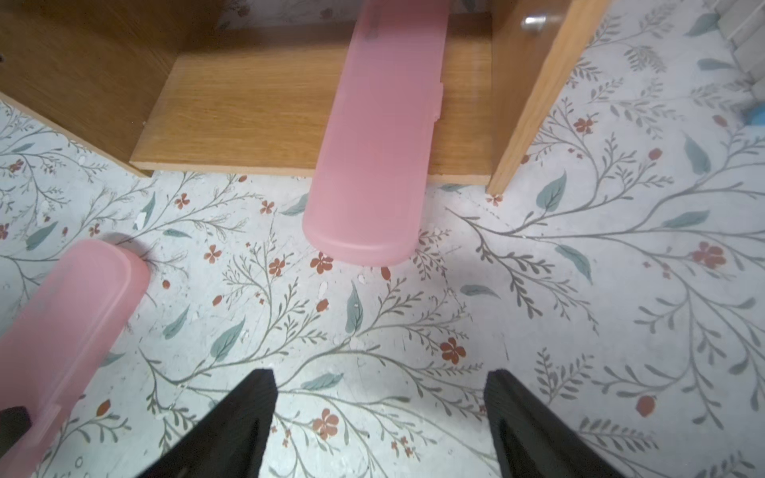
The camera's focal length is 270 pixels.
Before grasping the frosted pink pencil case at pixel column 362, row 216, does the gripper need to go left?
yes
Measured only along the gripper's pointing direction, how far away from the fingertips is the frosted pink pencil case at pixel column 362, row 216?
90 millimetres
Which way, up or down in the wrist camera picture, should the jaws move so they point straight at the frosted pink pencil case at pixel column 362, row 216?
up
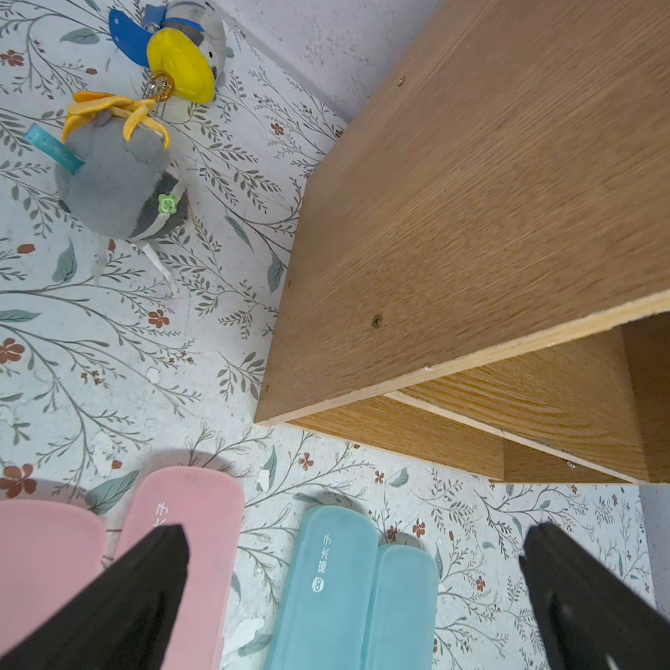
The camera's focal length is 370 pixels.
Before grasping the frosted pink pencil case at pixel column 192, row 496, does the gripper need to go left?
yes
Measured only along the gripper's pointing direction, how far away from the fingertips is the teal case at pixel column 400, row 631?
121 millimetres
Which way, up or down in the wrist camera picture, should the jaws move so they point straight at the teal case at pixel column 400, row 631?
down
